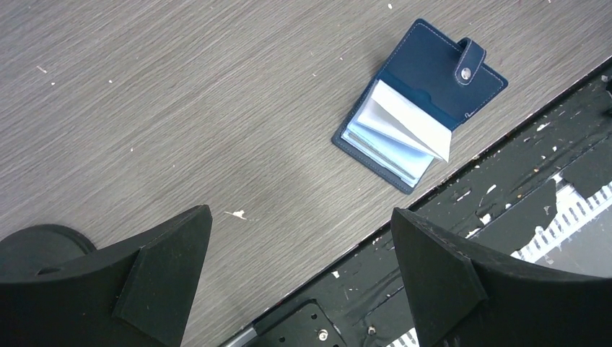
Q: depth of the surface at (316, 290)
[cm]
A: 33.0 centimetres.
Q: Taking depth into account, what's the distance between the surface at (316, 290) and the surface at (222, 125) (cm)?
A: 19.9 centimetres.
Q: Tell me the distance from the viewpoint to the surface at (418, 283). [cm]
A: 11.4 centimetres.
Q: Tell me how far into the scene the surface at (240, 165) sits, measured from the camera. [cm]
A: 32.5 centimetres.
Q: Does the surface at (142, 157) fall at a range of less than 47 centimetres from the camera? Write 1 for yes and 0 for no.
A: 1
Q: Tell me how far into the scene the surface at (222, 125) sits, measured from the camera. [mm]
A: 324 millimetres.
